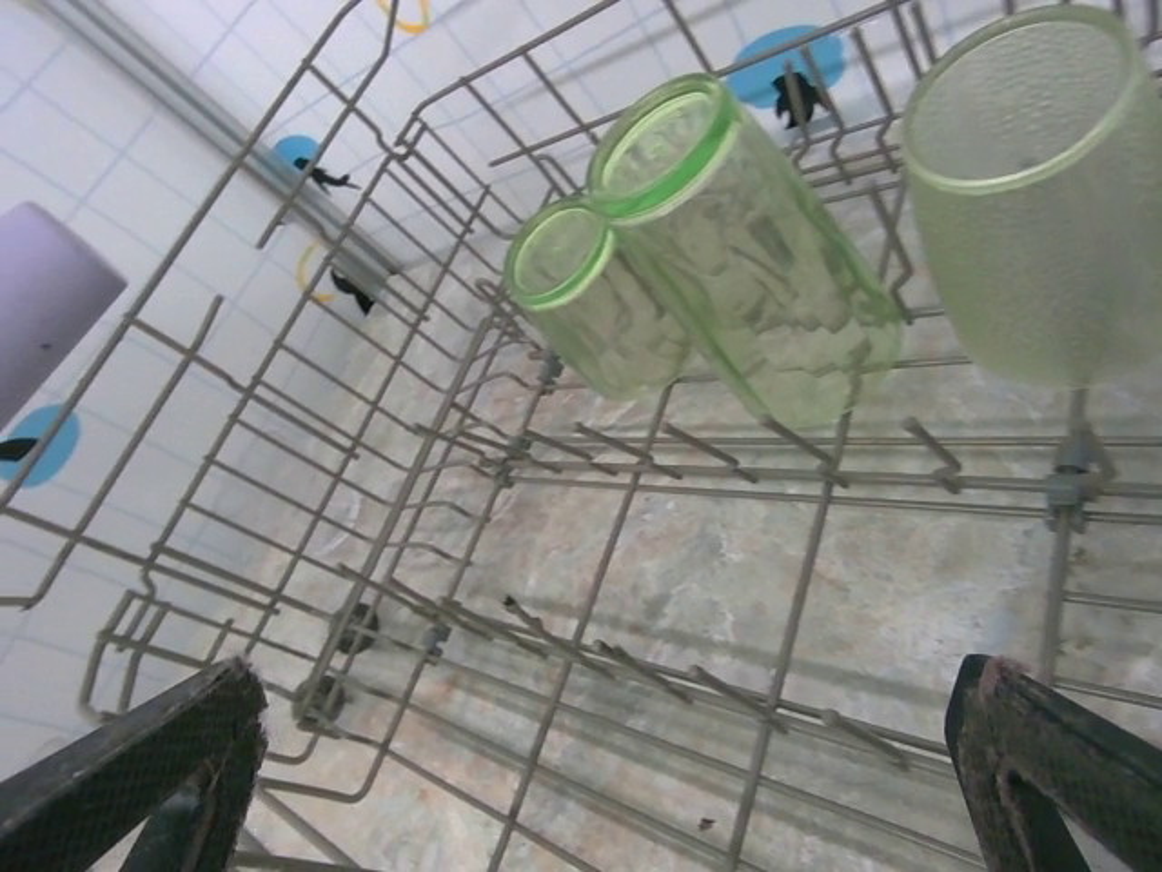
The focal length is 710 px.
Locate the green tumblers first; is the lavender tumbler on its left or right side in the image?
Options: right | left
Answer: left
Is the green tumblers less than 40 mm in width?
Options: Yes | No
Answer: No
